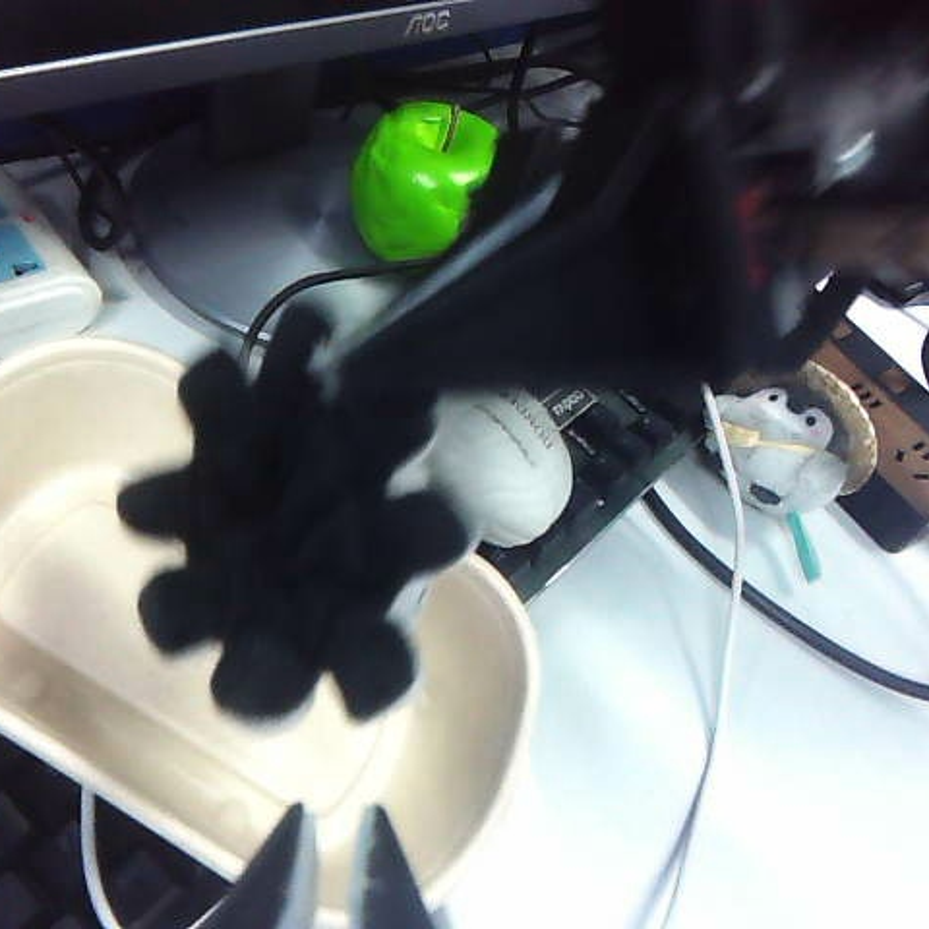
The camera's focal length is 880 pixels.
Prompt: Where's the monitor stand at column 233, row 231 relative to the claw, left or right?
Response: left

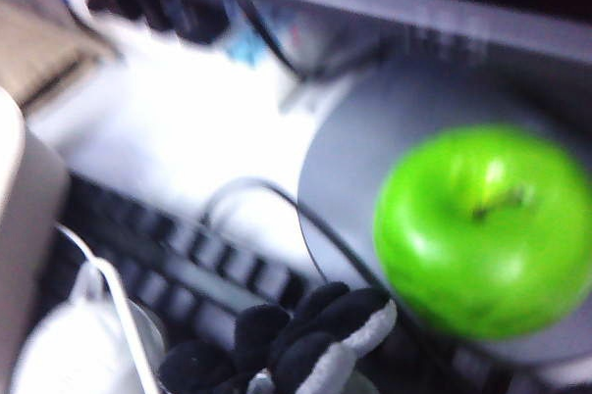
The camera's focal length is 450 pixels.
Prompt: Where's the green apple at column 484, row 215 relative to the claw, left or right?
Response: right

